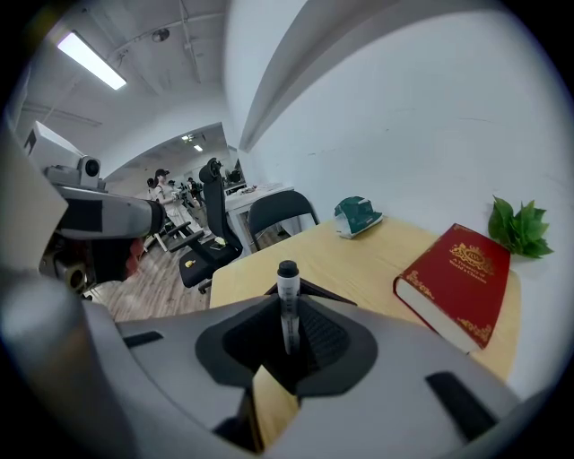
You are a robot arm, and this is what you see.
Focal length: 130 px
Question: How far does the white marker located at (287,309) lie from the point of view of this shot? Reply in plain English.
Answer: Looks like 104 mm.

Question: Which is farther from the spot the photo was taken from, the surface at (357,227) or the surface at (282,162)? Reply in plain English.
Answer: Probably the surface at (282,162).

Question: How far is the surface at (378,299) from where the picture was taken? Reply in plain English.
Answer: That's 208 mm.

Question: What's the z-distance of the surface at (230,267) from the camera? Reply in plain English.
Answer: Depth: 408 mm.

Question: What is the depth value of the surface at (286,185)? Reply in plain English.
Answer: I'd estimate 1277 mm.

